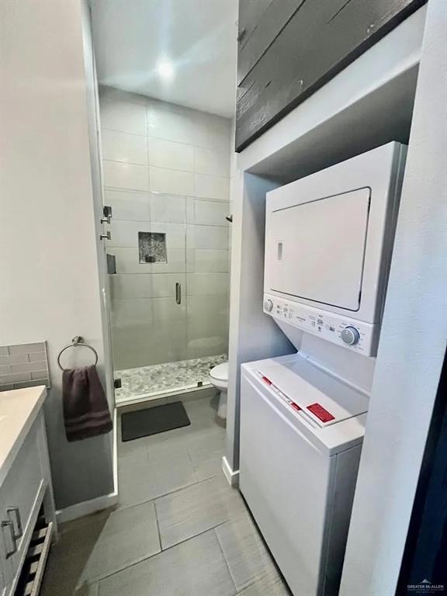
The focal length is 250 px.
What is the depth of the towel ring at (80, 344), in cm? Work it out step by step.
Endpoints: (57, 355), (98, 355)
Real size ≈ 20.3 cm
Size in the image = 98 - 57 = 41 px
Depth = focal length × real size / size in the image = 250 × 20.3 / 41 = 123.8 cm
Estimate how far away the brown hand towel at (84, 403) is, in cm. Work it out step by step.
Endpoints: (80, 368), (90, 437)
Real size ≈ 35.6 cm
Size in the image = √((90 - 80)² + (437 - 368)²) = 70 px
Depth = focal length × real size / size in the image = 250 × 35.6 / 70 = 127.1 cm
